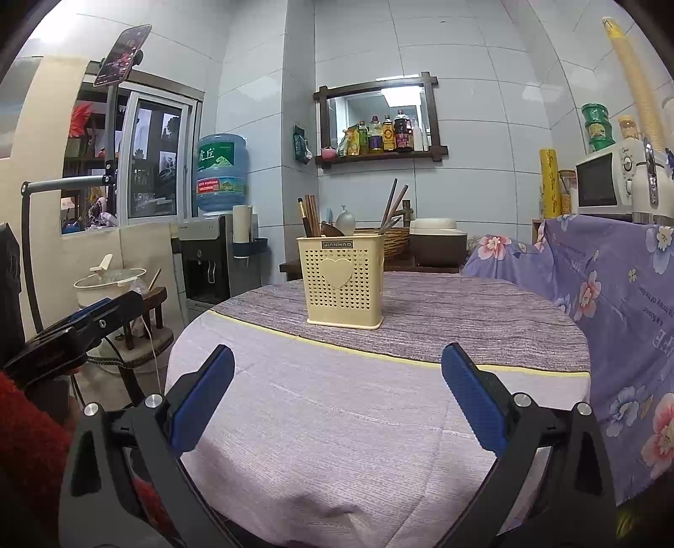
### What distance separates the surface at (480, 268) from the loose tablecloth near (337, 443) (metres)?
0.869 metres

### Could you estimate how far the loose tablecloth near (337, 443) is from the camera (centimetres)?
18.3 centimetres

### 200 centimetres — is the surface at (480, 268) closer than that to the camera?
Yep

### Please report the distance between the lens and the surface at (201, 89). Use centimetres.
111.0 centimetres

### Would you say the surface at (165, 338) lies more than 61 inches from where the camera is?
Nope

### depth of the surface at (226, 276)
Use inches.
42.8 inches

